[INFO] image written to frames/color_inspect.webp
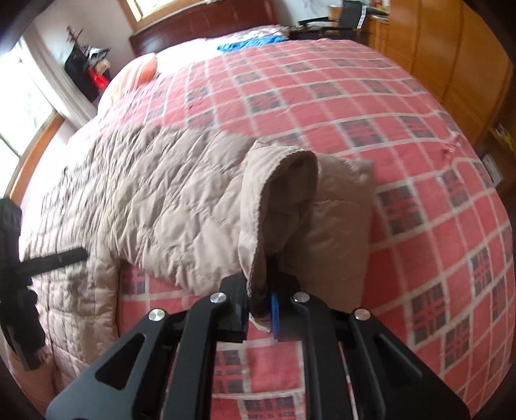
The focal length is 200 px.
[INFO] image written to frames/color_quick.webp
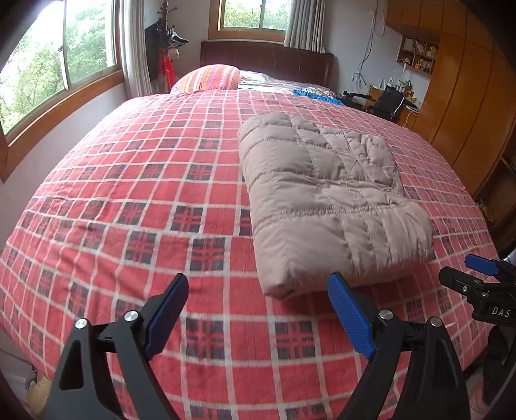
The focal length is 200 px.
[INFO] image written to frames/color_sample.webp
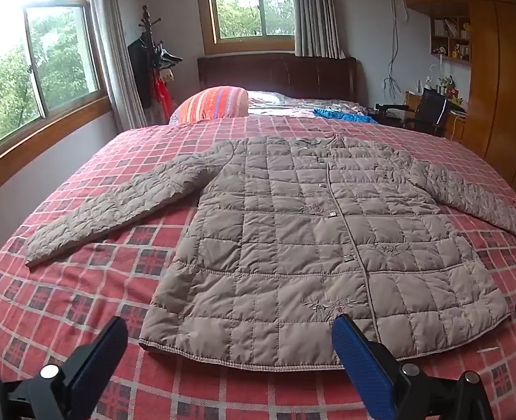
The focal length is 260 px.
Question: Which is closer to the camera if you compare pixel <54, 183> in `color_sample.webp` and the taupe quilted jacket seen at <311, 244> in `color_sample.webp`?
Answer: The taupe quilted jacket seen at <311, 244> in `color_sample.webp`.

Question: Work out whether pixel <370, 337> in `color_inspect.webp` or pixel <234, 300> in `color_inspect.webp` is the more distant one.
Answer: Pixel <234, 300> in `color_inspect.webp`.

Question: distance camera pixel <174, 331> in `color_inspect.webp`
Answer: 0.064m.

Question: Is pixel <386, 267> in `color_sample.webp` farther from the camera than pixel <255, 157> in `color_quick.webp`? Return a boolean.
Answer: True

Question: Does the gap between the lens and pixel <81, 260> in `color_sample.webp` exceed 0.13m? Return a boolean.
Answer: True

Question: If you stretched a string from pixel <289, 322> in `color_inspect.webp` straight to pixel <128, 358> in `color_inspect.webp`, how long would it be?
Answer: 0.064m.

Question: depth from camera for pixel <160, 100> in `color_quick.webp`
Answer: 0.591m.

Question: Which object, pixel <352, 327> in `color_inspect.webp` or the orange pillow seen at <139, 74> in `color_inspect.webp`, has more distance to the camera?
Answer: The orange pillow seen at <139, 74> in `color_inspect.webp`.

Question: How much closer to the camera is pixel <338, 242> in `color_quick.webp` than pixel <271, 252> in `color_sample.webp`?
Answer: 0.142m.

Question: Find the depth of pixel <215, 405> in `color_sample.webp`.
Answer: 0.174m.

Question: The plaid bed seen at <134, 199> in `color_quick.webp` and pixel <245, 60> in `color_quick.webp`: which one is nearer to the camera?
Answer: The plaid bed seen at <134, 199> in `color_quick.webp`.

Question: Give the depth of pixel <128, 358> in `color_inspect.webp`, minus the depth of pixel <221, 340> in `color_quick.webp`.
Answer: -0.126m.

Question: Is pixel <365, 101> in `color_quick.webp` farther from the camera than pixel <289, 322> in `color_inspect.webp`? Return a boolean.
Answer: True

